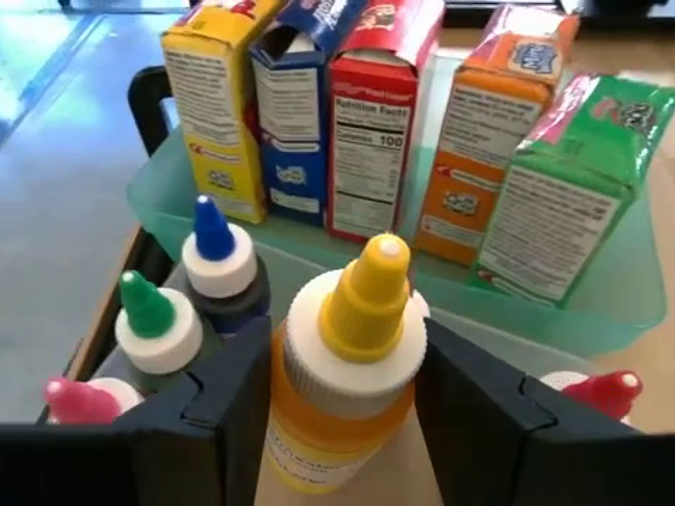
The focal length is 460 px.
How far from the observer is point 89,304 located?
1.228 metres

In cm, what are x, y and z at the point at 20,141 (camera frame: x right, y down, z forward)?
(-125.4, -44.3, 168.5)

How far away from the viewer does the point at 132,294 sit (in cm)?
13.1

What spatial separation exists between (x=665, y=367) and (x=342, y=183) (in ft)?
0.639

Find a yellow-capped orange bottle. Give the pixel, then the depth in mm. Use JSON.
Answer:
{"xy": [349, 353], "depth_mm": 80}

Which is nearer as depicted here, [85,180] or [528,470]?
[528,470]

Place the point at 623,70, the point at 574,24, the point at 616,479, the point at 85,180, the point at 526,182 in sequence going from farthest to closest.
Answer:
the point at 85,180 > the point at 623,70 > the point at 574,24 > the point at 526,182 > the point at 616,479

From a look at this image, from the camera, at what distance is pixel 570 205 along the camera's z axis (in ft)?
0.547

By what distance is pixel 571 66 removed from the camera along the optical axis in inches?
16.84

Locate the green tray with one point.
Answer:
[602, 301]

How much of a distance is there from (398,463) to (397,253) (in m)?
0.179

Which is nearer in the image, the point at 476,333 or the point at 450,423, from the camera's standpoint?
the point at 450,423

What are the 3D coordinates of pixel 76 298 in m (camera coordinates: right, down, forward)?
(-0.749, 0.131, 1.238)

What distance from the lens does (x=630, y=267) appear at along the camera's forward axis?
22.1 centimetres

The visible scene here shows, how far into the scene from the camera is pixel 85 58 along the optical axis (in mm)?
2078

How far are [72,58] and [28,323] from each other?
4.941 ft

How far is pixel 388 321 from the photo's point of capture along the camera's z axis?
0.075m

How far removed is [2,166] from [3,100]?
0.483 metres

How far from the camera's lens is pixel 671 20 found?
1.464 ft
